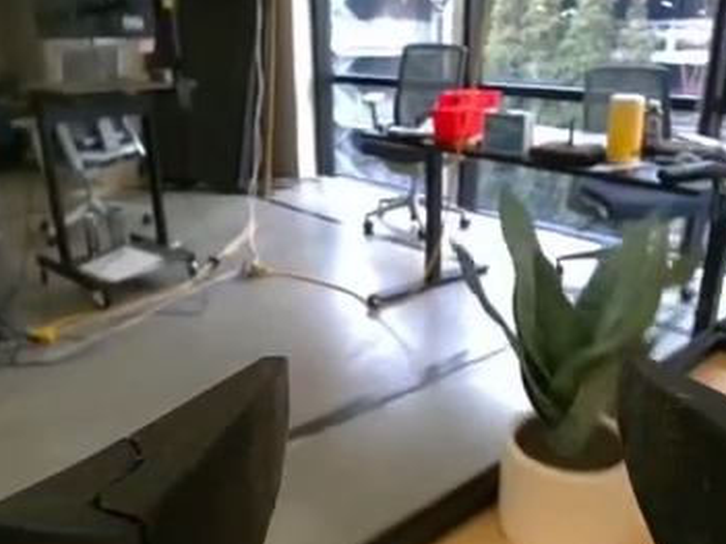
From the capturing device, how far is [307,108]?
4991 millimetres

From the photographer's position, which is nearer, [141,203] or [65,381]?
[65,381]

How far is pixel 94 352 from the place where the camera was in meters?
2.653

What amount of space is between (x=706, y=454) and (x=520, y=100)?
13.666 ft

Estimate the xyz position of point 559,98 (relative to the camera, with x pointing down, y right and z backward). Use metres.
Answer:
(-1.008, 1.141, -3.827)

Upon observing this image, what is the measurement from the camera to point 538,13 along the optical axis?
380.7 centimetres

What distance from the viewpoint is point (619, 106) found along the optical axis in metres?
2.310

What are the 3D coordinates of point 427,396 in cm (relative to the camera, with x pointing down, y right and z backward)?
(44.6, 23.3, -240.1)

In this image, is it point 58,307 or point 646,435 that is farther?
point 58,307

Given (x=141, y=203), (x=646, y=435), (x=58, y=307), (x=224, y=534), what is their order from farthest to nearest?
1. (x=141, y=203)
2. (x=58, y=307)
3. (x=646, y=435)
4. (x=224, y=534)

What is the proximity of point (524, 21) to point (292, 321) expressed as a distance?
2.275 metres

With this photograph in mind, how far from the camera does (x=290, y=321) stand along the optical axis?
3028 mm

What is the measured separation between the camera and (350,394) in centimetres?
240.7

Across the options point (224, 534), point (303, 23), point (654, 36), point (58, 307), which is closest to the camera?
point (224, 534)

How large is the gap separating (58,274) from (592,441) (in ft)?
11.246

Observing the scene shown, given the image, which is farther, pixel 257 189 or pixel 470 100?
pixel 257 189

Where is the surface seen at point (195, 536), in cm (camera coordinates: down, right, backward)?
(2.4, -1.5, -6.0)

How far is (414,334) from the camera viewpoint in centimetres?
287.8

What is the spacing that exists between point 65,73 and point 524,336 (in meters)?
3.027

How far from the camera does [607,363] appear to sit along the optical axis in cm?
41.5

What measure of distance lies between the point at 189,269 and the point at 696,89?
278.9cm

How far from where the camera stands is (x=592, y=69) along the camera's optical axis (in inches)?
136.17

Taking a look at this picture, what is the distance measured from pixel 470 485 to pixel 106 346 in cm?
246.6
